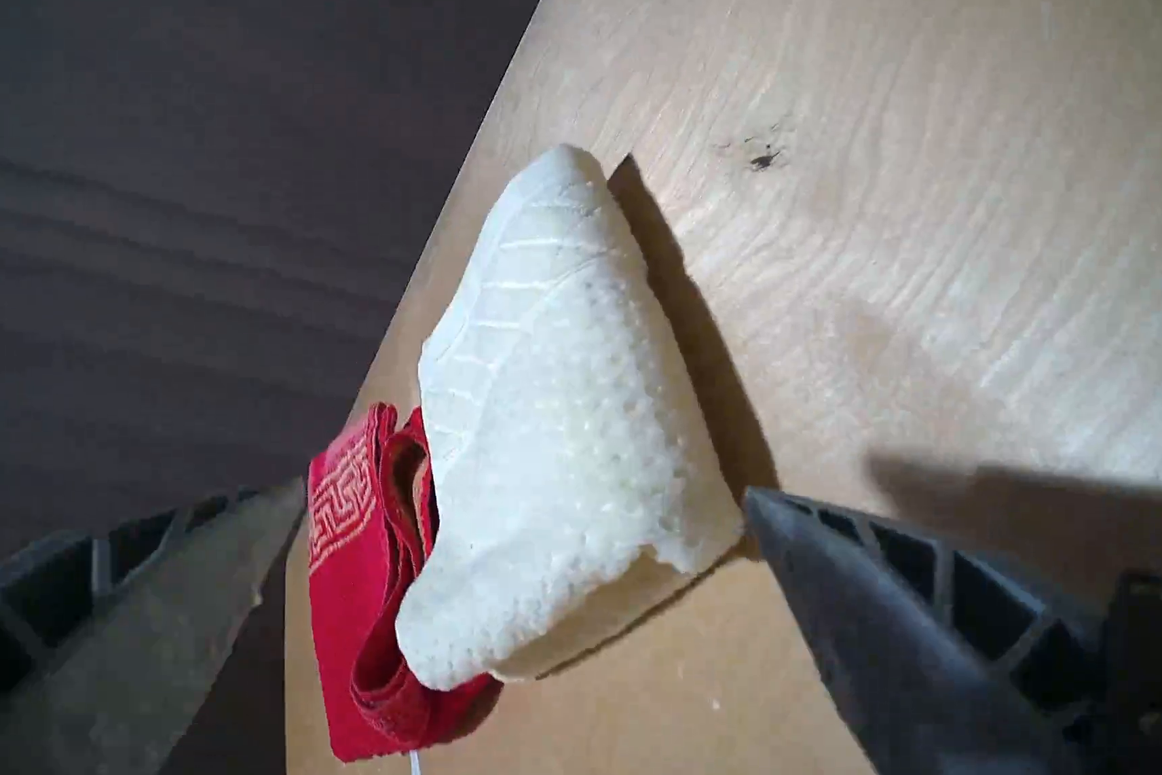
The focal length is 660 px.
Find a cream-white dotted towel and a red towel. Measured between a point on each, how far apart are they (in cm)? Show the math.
Cream-white dotted towel: at (582, 496), depth: about 19.4 cm
Red towel: at (370, 481), depth: about 37.3 cm
Gap across the image: about 11.3 cm
Depth gap = 37.3 - 19.4 = 17.9 cm
Straight-line distance = sqrt(gap across the image^2 + depth gap^2) = sqrt(11.3^2 + 17.9^2) = 21.2 cm
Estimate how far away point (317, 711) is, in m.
0.566
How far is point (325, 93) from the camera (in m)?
0.990
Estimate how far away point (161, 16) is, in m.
0.869
